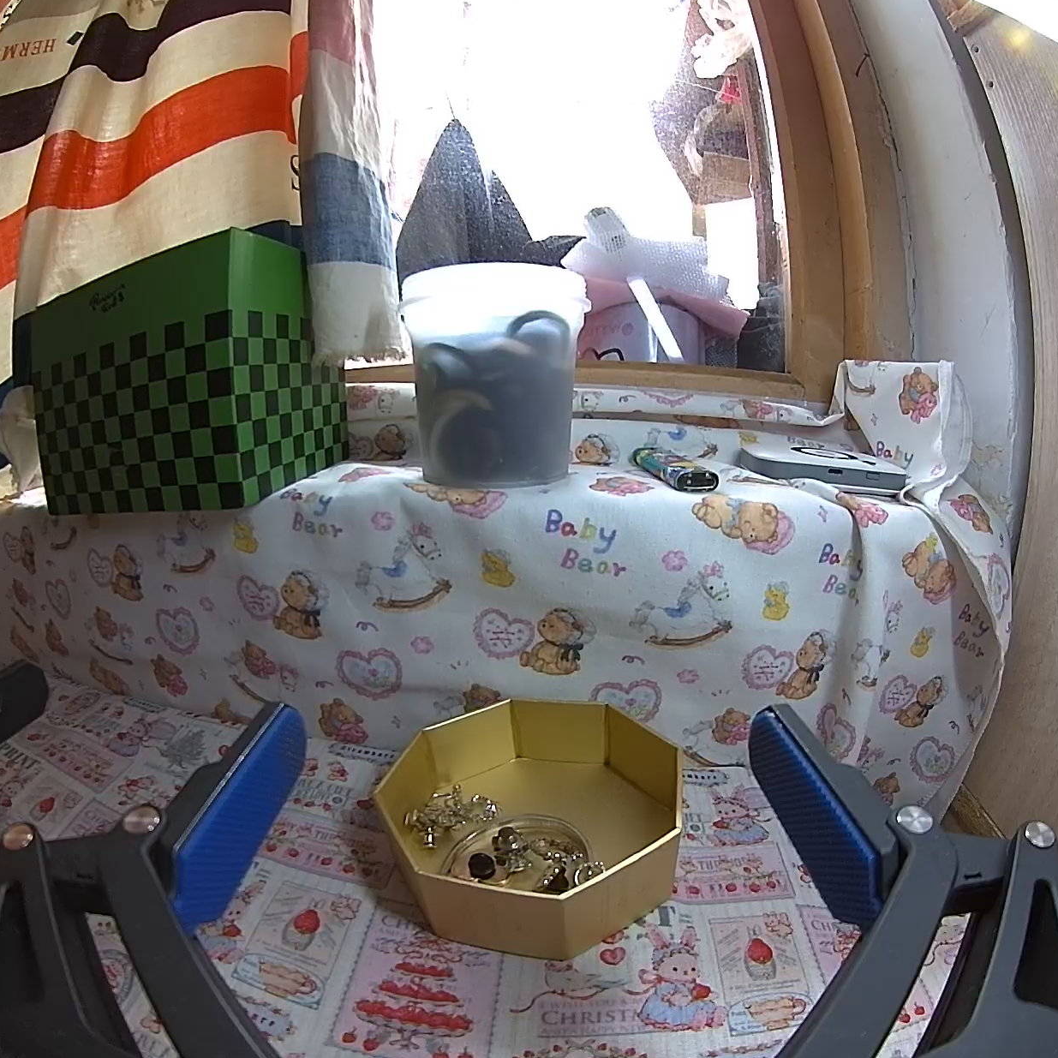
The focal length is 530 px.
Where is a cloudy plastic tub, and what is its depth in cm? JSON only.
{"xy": [492, 331], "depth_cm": 21.9}
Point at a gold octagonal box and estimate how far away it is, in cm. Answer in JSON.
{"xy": [582, 763], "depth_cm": 25.6}
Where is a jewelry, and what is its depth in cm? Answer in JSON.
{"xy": [445, 809], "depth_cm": 22.6}
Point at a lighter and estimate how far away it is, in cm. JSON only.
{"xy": [672, 469], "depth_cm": 24.7}
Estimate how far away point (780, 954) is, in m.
0.14
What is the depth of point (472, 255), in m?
0.61
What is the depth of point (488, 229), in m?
0.62
